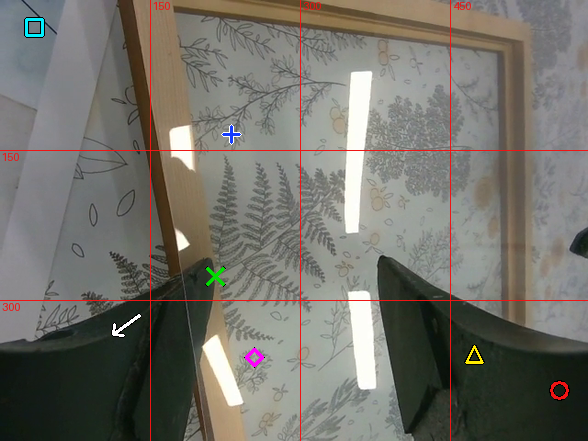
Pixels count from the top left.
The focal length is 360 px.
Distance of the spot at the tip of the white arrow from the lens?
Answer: 7.4 centimetres
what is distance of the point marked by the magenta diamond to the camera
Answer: 19.6 centimetres
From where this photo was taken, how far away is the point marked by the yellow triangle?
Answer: 6.9 centimetres
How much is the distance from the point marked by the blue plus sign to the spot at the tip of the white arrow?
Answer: 12.4 centimetres
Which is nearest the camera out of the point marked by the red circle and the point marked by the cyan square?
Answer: the point marked by the red circle
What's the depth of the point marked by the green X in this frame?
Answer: 17.9 centimetres
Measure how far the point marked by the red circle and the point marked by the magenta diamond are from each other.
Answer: 16.6 centimetres
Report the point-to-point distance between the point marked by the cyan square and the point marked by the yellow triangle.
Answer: 17.3 centimetres
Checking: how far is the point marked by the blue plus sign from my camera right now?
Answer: 17.8 centimetres
